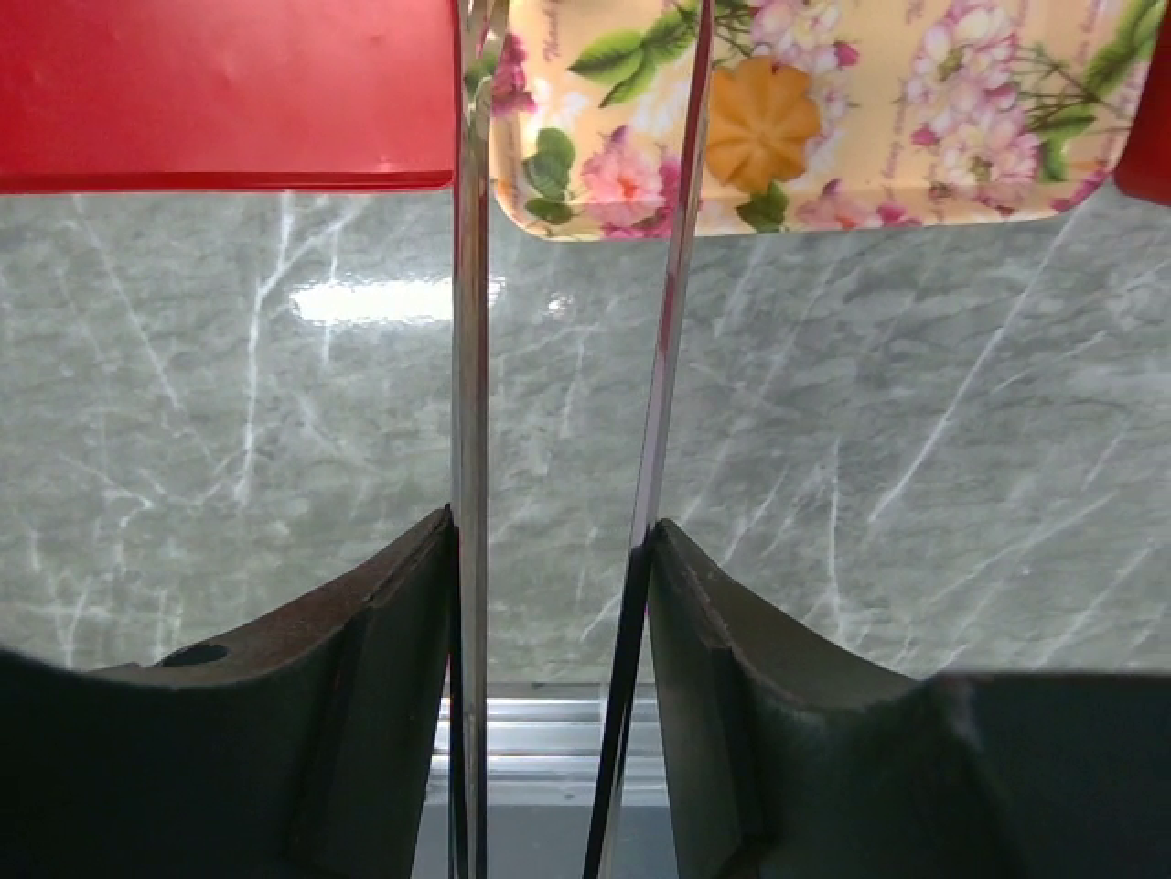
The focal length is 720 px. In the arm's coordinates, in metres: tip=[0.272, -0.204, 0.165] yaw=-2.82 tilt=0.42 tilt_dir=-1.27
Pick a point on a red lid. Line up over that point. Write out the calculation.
Red lid: pixel (123, 92)
Going straight down, the gripper lands at: (568, 316)
Error right in the picture: about -0.160 m
Error up in the picture: about 0.081 m
Picture right, in the arm's axes = (cos(yaw), sin(yaw)) = (cos(-2.82), sin(-2.82)) = (-0.949, -0.316)
Picture up, in the arm's axes = (-sin(yaw), cos(yaw)) = (0.316, -0.949)
Move = error right * picture right + error up * picture up = -0.160 * (-0.949, -0.316) + 0.081 * (0.316, -0.949) = (0.177, -0.026) m
Target = tip + move = (0.272, -0.204) + (0.177, -0.026) = (0.449, -0.230) m
Length of the move = sqrt(0.177^2 + (-0.026)^2) = 0.179 m
Lined up already (within 0.02 m)? 0.179 >= 0.02, so no
